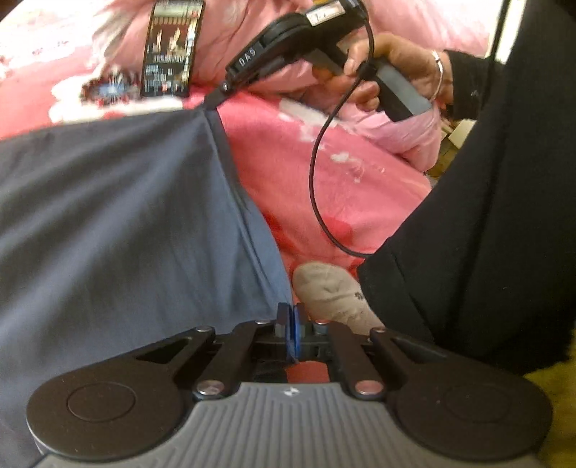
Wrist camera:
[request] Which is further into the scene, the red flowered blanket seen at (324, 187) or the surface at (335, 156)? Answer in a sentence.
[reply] Of the red flowered blanket seen at (324, 187) and the surface at (335, 156), the camera is farther from the surface at (335, 156).
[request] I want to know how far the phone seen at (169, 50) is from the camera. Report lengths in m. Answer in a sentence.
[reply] In camera coordinates, the phone seen at (169, 50) has a depth of 0.290 metres.
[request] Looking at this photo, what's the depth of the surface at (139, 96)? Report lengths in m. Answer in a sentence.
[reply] The surface at (139, 96) has a depth from the camera of 0.323 metres.
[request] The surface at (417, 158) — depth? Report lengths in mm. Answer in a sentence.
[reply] The depth of the surface at (417, 158) is 588 millimetres.
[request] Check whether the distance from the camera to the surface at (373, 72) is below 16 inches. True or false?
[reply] true
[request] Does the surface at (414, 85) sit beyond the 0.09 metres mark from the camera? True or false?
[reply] true
